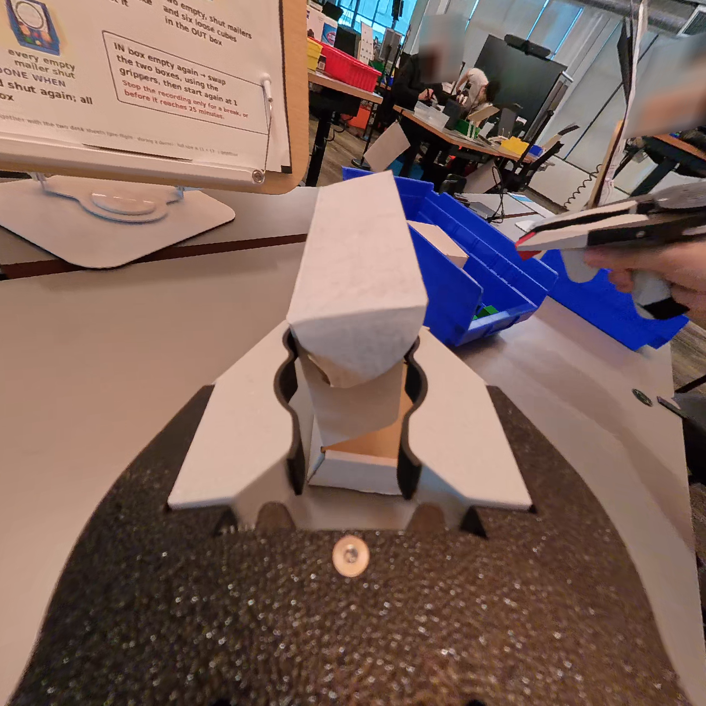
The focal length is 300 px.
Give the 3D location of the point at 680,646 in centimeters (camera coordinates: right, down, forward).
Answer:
(25.3, 22.7, 22.9)

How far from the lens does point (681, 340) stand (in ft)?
10.344

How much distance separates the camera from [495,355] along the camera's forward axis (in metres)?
0.424

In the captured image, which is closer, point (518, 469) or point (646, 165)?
point (518, 469)

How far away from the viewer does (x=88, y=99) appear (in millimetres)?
218

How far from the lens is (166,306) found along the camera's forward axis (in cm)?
28.4

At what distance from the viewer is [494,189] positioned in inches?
153.37

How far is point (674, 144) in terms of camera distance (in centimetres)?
192.1

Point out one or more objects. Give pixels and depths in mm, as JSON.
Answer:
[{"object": "document stand", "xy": [153, 76], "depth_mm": 237}, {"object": "bin", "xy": [477, 244], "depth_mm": 500}, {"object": "open white mailer box", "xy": [355, 267], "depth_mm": 118}]

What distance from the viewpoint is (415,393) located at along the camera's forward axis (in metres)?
0.106

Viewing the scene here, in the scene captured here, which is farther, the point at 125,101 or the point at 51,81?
the point at 125,101

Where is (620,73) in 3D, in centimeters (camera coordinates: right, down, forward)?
(444.1, -464.3, 492.5)

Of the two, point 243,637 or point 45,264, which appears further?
point 45,264

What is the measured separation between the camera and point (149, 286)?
0.965 feet

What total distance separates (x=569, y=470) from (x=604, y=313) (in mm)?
734

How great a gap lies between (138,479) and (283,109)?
14.81 inches

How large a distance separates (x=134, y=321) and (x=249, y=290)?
11.7 centimetres

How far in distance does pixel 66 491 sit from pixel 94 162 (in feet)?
0.751
